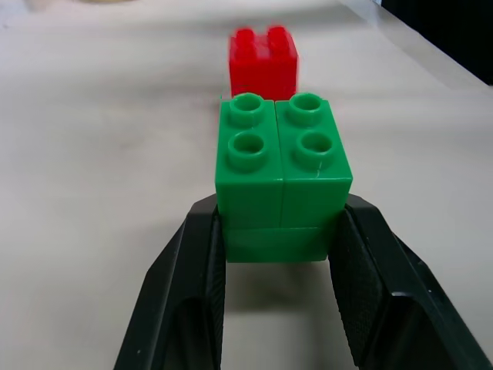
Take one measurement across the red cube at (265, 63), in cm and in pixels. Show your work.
Physical size ≈ 3.0 cm
Edges: (229, 63), (296, 63)
Size in pixels = 296 − 229 = 67 px
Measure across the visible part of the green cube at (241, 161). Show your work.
Physical size ≈ 1.6 cm
Edges: (216, 161), (280, 161)
Size in pixels = 280 − 216 = 64 px
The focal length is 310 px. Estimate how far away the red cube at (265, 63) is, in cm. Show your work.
Distance = focal length × physical size / size in pixels = 310 × 3.0 / 67 = 13.9 cm
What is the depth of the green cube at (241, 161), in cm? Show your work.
Distance = focal length × physical size / size in pixels = 310 × 1.6 / 64 = 7.8 cm
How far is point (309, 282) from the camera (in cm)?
8.7
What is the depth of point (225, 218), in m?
0.08
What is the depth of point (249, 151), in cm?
8.1
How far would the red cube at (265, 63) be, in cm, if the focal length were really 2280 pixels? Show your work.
Distance = focal length × physical size / size in pixels = 2280 × 3.0 / 67 = 102.1 cm
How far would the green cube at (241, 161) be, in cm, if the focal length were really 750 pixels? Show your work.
Distance = focal length × physical size / size in pixels = 750 × 1.6 / 64 = 18.8 cm
